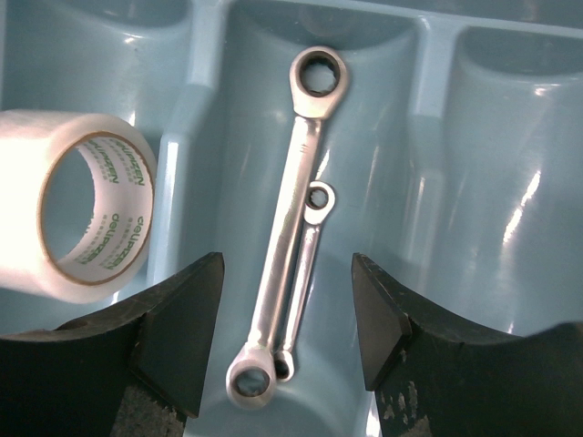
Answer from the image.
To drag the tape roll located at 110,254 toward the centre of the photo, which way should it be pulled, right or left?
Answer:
right
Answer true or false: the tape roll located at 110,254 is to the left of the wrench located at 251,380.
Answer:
true
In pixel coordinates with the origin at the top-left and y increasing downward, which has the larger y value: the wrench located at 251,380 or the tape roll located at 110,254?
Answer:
the wrench
